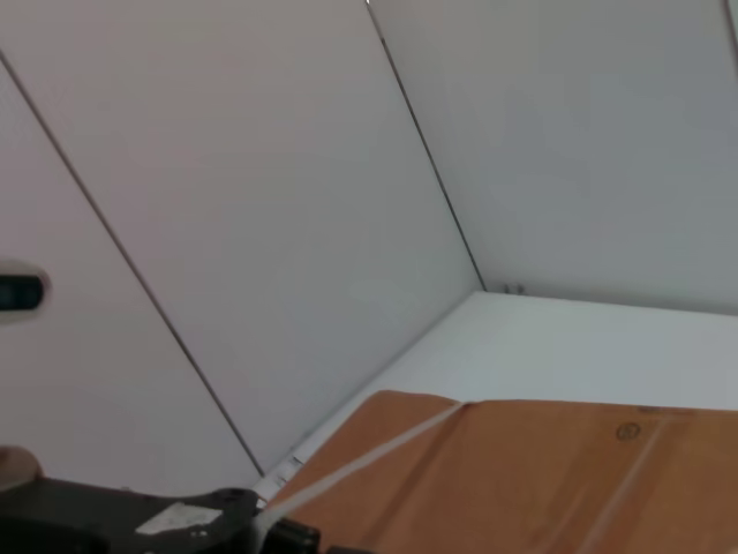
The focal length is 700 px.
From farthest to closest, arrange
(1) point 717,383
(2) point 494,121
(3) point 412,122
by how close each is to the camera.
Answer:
(3) point 412,122
(2) point 494,121
(1) point 717,383

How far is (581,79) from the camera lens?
67.2cm

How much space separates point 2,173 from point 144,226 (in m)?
0.14

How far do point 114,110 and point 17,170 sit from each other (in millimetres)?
109

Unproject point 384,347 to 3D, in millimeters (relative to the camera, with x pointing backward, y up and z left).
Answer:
(-940, -94, -11)

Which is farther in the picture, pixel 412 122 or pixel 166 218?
pixel 412 122

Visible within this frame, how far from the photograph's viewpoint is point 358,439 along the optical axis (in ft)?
2.54

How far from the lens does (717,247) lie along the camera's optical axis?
0.67 meters

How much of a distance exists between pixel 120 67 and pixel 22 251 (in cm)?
20.3

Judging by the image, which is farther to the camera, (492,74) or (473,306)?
(473,306)

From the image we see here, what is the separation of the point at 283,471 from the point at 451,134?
463 mm

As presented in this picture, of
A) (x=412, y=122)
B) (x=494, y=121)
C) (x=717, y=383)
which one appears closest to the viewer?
(x=717, y=383)

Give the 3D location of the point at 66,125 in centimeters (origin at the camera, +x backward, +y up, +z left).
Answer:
(-67.8, 14.7, 29.8)

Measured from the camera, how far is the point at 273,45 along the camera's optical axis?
0.79 metres

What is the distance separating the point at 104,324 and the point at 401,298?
0.39 meters

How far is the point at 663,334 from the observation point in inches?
28.56

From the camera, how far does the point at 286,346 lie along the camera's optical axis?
85.2 centimetres

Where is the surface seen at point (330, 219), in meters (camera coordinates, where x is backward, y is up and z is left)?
(-0.865, 0.073, 0.058)

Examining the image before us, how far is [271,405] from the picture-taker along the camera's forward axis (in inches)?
33.47

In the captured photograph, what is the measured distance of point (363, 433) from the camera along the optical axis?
0.78m

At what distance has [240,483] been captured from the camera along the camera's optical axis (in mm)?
838

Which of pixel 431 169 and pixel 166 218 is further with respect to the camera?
pixel 431 169

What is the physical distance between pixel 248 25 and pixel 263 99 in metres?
0.08
